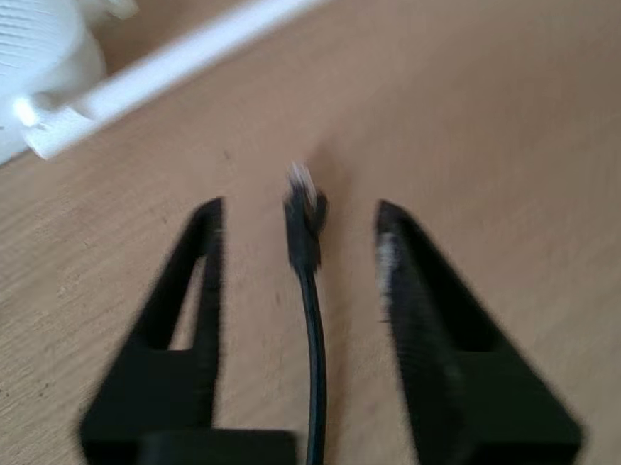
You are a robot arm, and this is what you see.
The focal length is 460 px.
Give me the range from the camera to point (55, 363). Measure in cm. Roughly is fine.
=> About 16 cm.
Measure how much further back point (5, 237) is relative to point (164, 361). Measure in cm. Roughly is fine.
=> About 10 cm.
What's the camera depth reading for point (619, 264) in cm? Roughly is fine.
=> About 17 cm.
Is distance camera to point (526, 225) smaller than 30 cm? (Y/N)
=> Y.
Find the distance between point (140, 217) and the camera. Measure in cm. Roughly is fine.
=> About 18 cm.
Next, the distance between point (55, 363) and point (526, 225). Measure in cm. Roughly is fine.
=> About 18 cm.
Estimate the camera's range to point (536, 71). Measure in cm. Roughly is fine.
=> About 20 cm.
